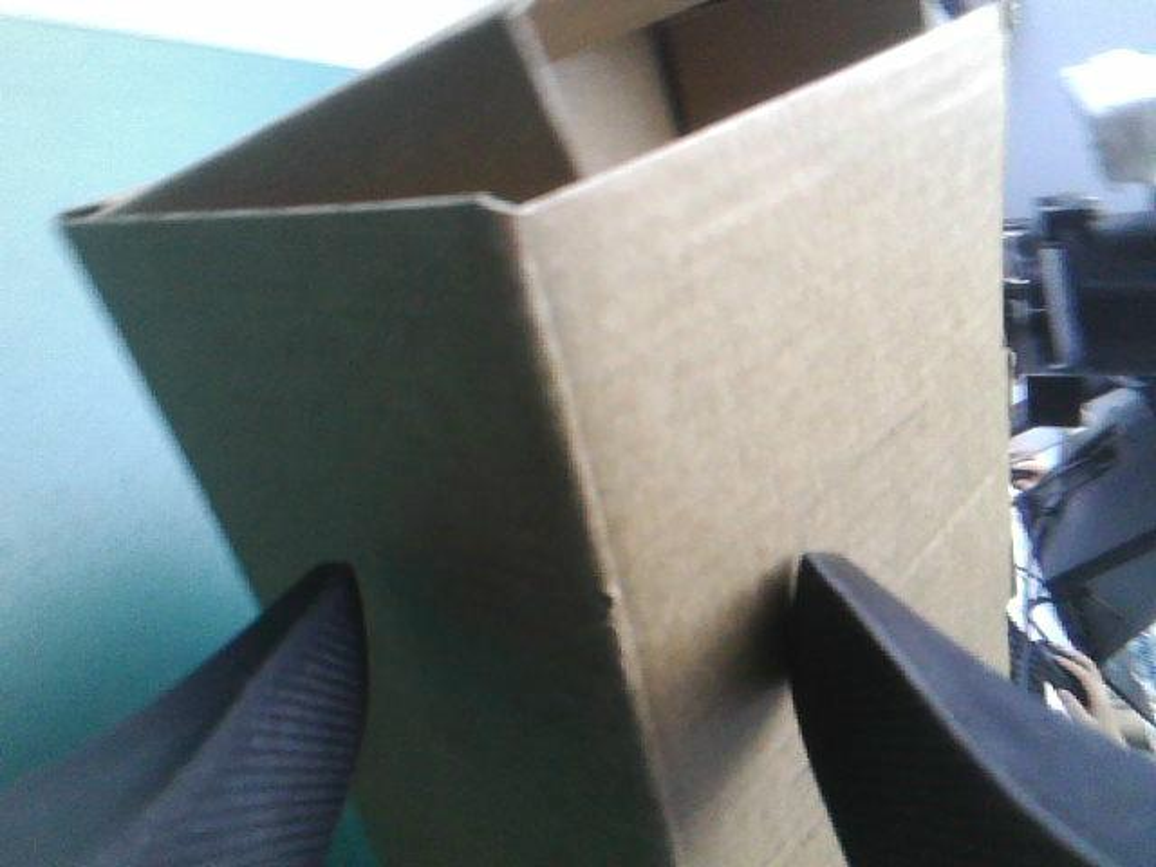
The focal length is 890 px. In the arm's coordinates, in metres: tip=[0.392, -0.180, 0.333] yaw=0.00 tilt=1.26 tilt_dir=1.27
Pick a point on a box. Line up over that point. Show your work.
Box: at (757, 324)
Where the gripper would land: (582, 623)
Gap right in the image ~ -0.009 m (measured in the arm's xy plane; from this camera angle, the point appears right of the landing spot)
Gap up in the image ~ 0.019 m
Image right, in the arm's axes = (cos(yaw), sin(yaw)) = (cos(0.00), sin(0.00)) = (1.000, 0.000)
Image up, in the arm's axes = (-sin(yaw), cos(yaw)) = (0.000, 1.000)
Move = gap right * image right + gap up * image up = -0.009 * (1.000, 0.000) + 0.019 * (0.000, 1.000) = (-0.009, 0.019) m
Target = tip + move = (0.392, -0.180) + (-0.009, 0.019) = (0.383, -0.161) m
Length of the move = sqrt((-0.009)**2 + 0.019**2) = 0.021 m
Lined up to begin with (within 0.02 m)? 0.021 >= 0.02, so no
